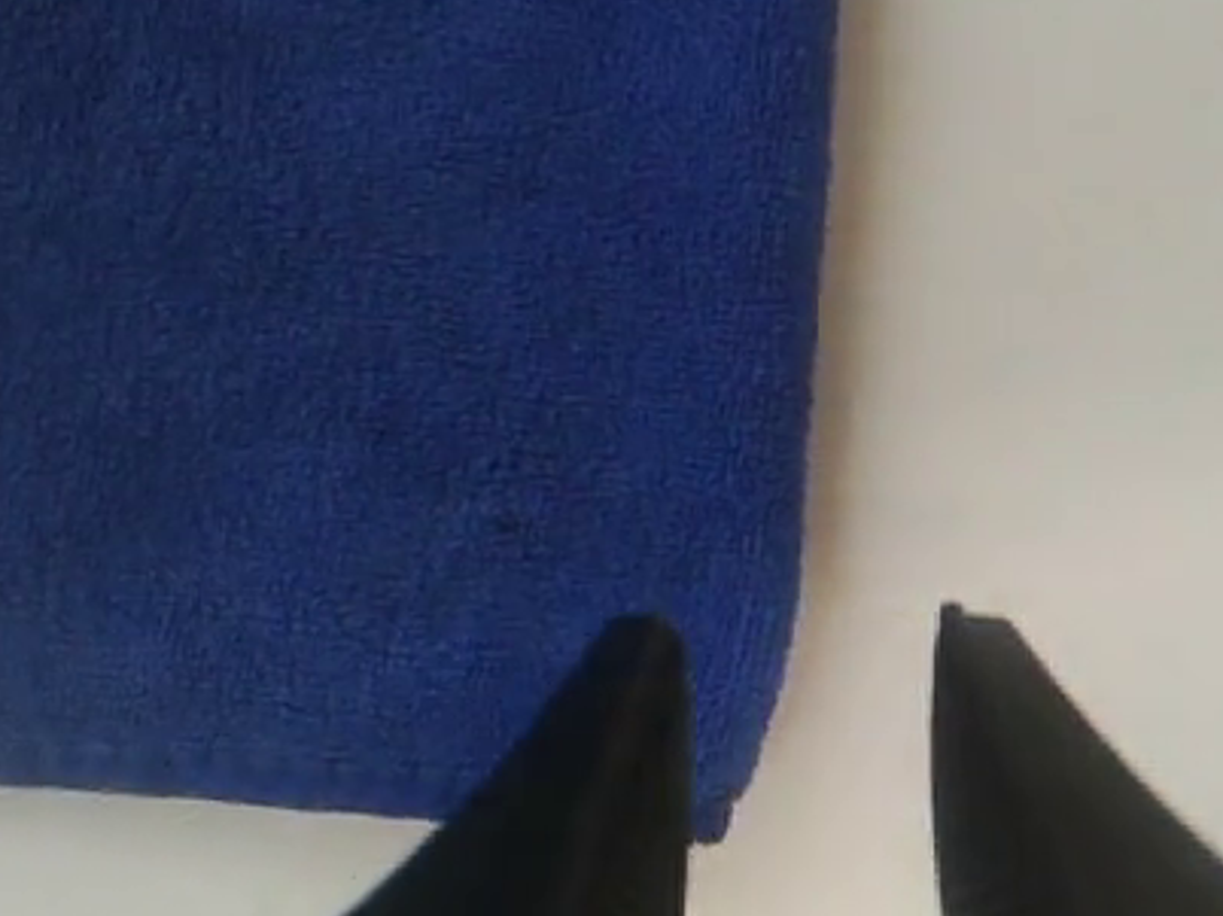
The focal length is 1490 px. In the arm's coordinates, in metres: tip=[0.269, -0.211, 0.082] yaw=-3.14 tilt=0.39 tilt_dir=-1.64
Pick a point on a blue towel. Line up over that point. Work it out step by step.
Blue towel: pixel (330, 41)
Where the gripper would land: (788, 610)
Gap right in the image: about -0.055 m
Gap up in the image: about 0.067 m
Image right, in the arm's axes = (cos(yaw), sin(yaw)) = (cos(-3.14), sin(-3.14)) = (-1.000, -0.002)
Image up, in the arm's axes = (-sin(yaw), cos(yaw)) = (0.002, -1.000)
Move = gap right * image right + gap up * image up = -0.055 * (-1.000, -0.002) + 0.067 * (0.002, -1.000) = (0.055, -0.067) m
Goal = tip + move = (0.269, -0.211) + (0.055, -0.067) = (0.324, -0.278) m
Distance to move = sqrt(0.055^2 + (-0.067)^2) = 0.087 m
Lined up to begin with (within 0.02 m)? 0.087 >= 0.02, so no
